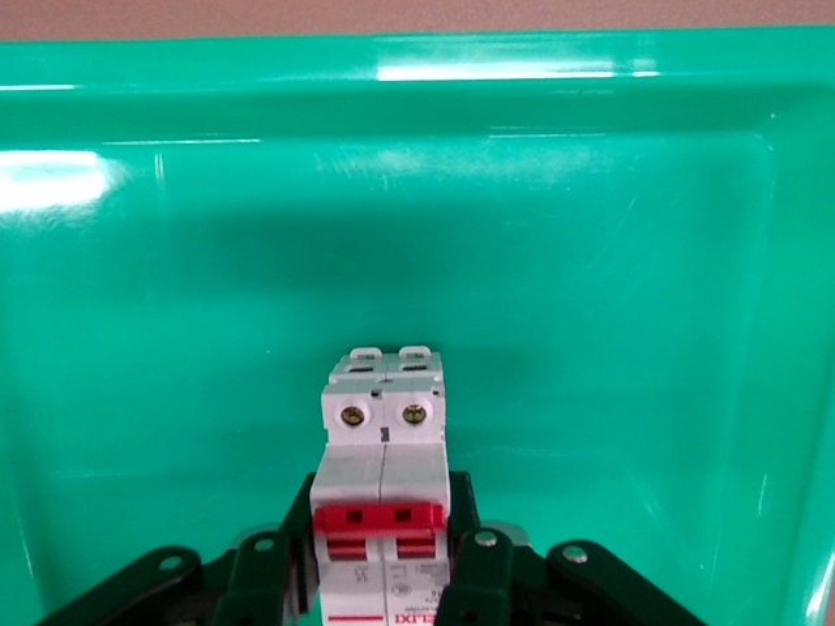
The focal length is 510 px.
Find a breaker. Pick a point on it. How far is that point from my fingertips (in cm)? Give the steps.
Where the fingertips would meet: at (387, 498), depth ≈ 16.4 cm
Breaker: at (381, 485), depth ≈ 13.6 cm
Ahead = object depth − fingertip depth = 13.6 − 16.4 = -2.8 cm
Right of the fingertips ≈ 0.0 cm
Down from the fingertips ≈ -1.3 cm
Total distance = √(ahead² + right² + down²) = √((-2.8)² + 0.0² + (-1.3)²) = 3.1 cm
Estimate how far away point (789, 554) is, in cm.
18.3
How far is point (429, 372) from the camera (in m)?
0.17
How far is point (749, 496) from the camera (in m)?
0.19
